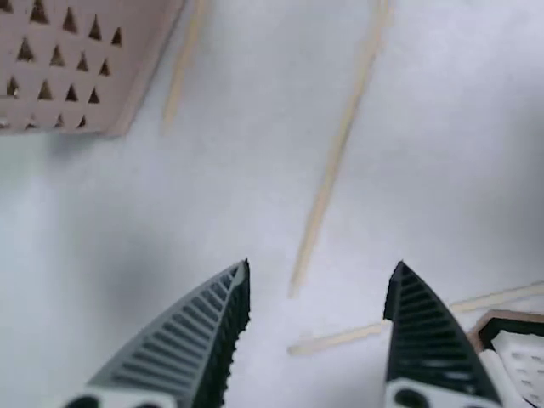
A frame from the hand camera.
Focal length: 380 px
How far off is the chopstick seen at x=340, y=144 from whoever took this picture, in m? Digits only.
Answer: 0.215
Compute the norm of the vector from the chopstick seen at x=340, y=144 to the point at x=356, y=210. In m, please. Digits only.
Answer: 0.039
please estimate depth for the point at x=413, y=370
In m, please. Digits only.
Answer: 0.082
Quick one: the point at x=146, y=145 nearer the lens than the point at x=470, y=348?
Answer: No.
How far is the point at x=303, y=225 from where the picture was taken, in m? Digits only.
Answer: 0.230
Not the pixel distance, the real one: how far is the point at x=303, y=225 from the point at x=331, y=252, in m? Digits only.
Answer: 0.024
From the camera, how far is the point at x=331, y=252, in m? Digits only.
Answer: 0.230
What's the range from the camera to the point at x=356, y=210, in m? Digits only.
Answer: 0.221
